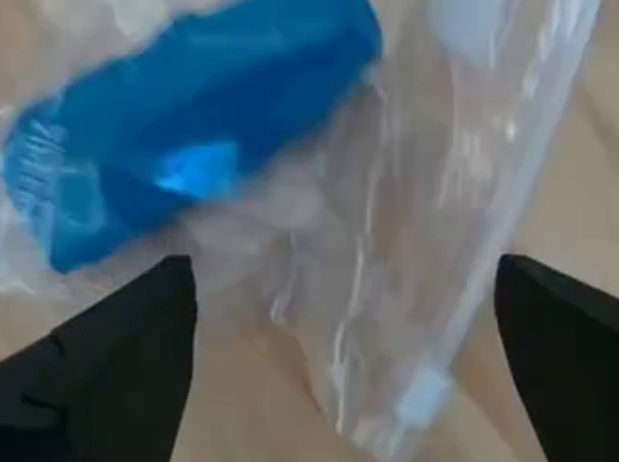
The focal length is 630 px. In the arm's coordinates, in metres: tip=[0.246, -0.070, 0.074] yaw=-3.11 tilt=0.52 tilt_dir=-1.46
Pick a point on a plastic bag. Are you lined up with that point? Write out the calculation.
Plastic bag: at (349, 243)
Where the gripper would land: (343, 285)
Offset right in the picture ≈ 0.002 m
Offset up in the picture ≈ 0.013 m
Picture right, in the arm's axes = (cos(yaw), sin(yaw)) = (cos(-3.11), sin(-3.11)) = (-1.000, -0.032)
Picture up, in the arm's axes = (-sin(yaw), cos(yaw)) = (0.032, -1.000)
Move = offset right × picture right + offset up × picture up = 0.002 × (-1.000, -0.032) + 0.013 × (0.032, -1.000) = (-0.002, -0.013) m
Target = tip + move = (0.246, -0.070) + (-0.002, -0.013) = (0.244, -0.083) m
Length of the move = √((-0.002)² + (-0.013)²) = 0.013 m
Lined up (within 0.02 m)? 0.013 < 0.02, so yes
